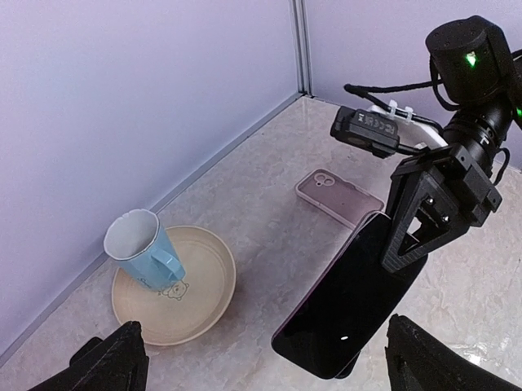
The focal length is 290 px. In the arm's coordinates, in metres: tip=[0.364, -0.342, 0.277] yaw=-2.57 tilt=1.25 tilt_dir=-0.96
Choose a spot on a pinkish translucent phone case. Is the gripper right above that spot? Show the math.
Pinkish translucent phone case: at (338, 197)
Going straight down, the gripper lands: below the image
Offset right in the image ≈ 0.096 m
Offset up in the image ≈ 0.310 m
Image right, in the arm's axes = (cos(yaw), sin(yaw)) = (cos(-2.57), sin(-2.57)) = (-0.841, -0.541)
Image up, in the arm's axes = (-sin(yaw), cos(yaw)) = (0.541, -0.841)
Move = offset right × image right + offset up × image up = 0.096 × (-0.841, -0.541) + 0.310 × (0.541, -0.841) = (0.087, -0.313) m
Target = tip + move = (0.364, -0.342) + (0.087, -0.313) = (0.451, -0.655) m
Length of the move = √(0.087² + (-0.313)²) = 0.325 m
Lined up (within 0.02 m)? 0.325 ≥ 0.02, so no
